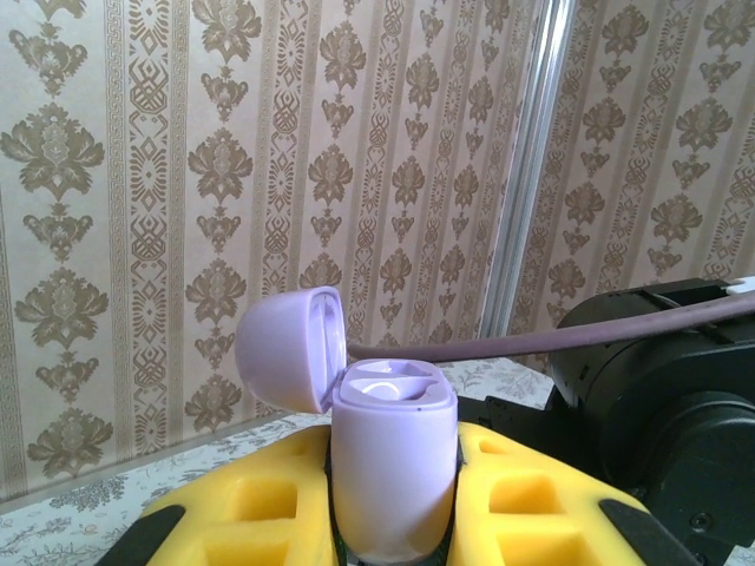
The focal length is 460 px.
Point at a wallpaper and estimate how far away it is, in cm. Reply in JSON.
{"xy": [210, 156], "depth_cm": 45.8}
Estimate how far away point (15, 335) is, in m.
0.385
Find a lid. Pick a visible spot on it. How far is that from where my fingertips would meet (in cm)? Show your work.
Where the fingertips would meet: at (390, 451), depth ≈ 9.4 cm
Lid: at (291, 333), depth ≈ 7.2 cm
Forward = object depth - fingertip depth = 7.2 - 9.4 = -2.2 cm
Right of the fingertips ≈ -1.6 cm
Down from the fingertips ≈ -2.7 cm
Straight-line distance = sqrt(forward^2 + right^2 + down^2) = sqrt((-2.2)^2 + (-1.6)^2 + (-2.7)^2) = 3.8 cm
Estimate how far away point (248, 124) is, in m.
0.476
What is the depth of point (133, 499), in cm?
40.8
